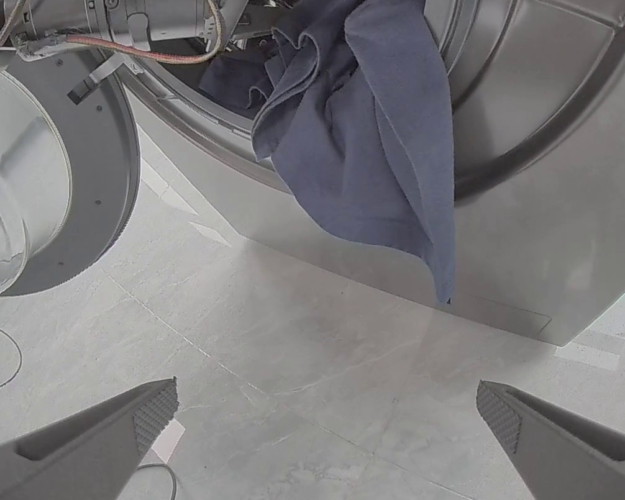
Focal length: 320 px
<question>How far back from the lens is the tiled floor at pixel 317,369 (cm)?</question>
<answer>The camera sees the tiled floor at pixel 317,369 at a depth of 48.1 cm.</answer>
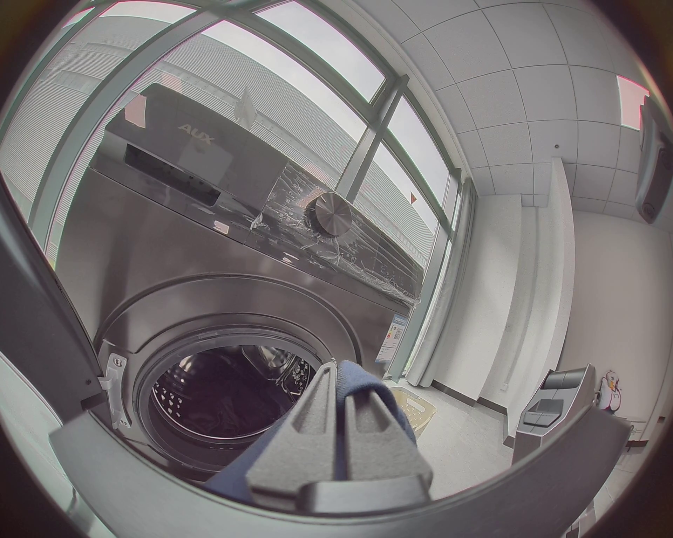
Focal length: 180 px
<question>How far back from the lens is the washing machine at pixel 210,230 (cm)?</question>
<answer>The camera sees the washing machine at pixel 210,230 at a depth of 16.4 cm.</answer>
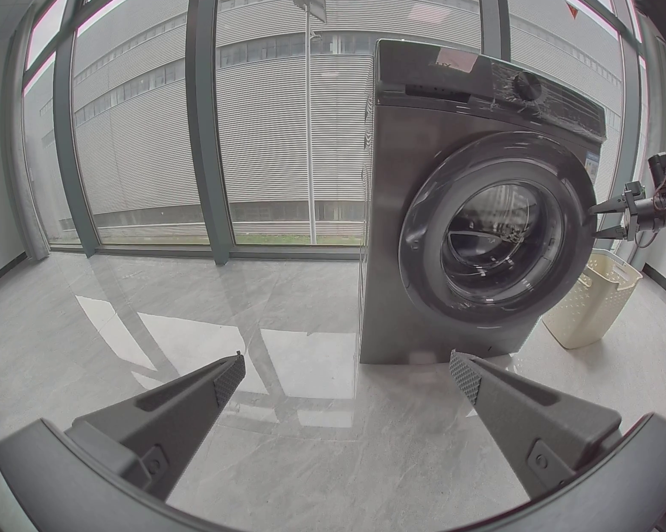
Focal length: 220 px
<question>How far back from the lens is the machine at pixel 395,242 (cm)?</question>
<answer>The camera sees the machine at pixel 395,242 at a depth of 44.5 cm.</answer>
